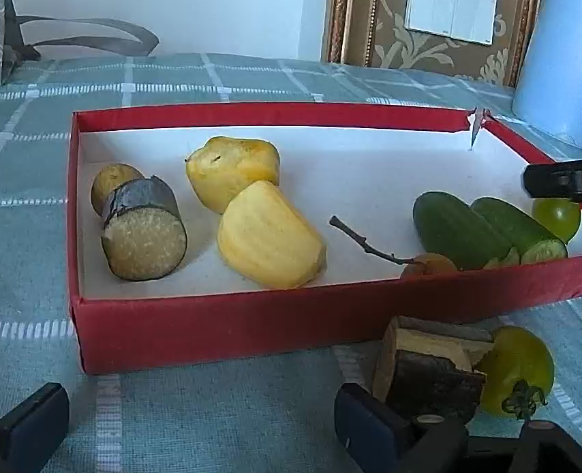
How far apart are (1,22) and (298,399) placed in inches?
17.58

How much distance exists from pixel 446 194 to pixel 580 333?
104mm

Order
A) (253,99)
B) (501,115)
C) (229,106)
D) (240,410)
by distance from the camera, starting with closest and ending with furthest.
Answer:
(240,410)
(229,106)
(253,99)
(501,115)

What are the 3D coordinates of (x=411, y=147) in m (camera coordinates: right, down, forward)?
(0.095, -0.069, 0.386)

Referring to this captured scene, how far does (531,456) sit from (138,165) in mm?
278

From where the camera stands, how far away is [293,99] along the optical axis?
0.472 m

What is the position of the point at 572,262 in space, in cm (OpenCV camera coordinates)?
(14.2, 1.1, 22.8)

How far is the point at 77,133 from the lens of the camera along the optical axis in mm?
271

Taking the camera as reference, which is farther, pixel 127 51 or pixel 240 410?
pixel 127 51

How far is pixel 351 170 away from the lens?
338mm

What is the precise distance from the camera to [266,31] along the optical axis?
77.4 centimetres

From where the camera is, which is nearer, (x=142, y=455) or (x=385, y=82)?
(x=142, y=455)

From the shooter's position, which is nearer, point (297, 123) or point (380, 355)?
point (380, 355)

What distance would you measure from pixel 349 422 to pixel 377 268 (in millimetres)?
125

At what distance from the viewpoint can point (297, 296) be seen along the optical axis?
0.559 feet

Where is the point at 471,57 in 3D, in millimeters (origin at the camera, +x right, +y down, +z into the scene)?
(318, -305, 804)

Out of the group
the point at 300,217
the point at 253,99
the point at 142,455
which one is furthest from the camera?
the point at 253,99

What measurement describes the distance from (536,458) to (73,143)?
0.252m

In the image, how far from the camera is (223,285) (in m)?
0.217

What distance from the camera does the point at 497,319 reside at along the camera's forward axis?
0.229 metres

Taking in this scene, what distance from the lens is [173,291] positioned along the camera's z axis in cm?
20.9

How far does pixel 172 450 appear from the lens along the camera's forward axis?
147mm
